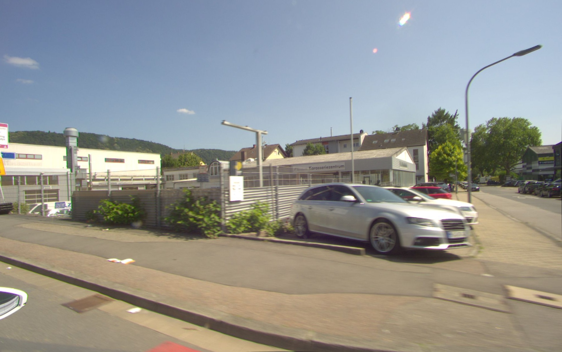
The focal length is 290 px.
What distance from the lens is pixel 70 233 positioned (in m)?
8.48

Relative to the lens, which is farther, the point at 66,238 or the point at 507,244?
the point at 66,238

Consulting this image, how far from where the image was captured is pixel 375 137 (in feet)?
220

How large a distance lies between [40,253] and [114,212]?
3022 mm

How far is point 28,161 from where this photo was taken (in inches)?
2023

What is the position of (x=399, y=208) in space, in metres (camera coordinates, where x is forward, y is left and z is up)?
(5.48, -2.26, -0.50)

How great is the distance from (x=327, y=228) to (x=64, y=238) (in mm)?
6950

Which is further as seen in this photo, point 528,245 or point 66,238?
point 66,238

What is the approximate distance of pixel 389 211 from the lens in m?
5.32

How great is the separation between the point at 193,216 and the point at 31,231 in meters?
7.54

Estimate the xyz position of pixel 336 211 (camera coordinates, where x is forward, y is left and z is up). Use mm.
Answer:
(6510, -1241, -650)

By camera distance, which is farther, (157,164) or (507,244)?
(157,164)

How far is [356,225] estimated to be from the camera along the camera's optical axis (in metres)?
5.91

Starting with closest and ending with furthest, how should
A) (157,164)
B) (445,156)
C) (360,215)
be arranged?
(360,215)
(445,156)
(157,164)

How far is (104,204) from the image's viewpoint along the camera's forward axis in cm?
924

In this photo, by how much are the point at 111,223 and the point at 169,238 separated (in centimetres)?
321

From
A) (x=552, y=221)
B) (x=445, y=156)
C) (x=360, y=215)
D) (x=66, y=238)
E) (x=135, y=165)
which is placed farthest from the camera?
(x=135, y=165)

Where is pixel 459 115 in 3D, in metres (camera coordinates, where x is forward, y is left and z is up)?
(79.23, -49.10, 17.50)

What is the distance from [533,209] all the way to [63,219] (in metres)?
24.3

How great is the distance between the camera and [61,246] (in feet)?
22.8

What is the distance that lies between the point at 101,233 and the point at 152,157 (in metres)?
70.7

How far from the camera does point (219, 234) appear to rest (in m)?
6.66

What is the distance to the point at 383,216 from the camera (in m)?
5.32
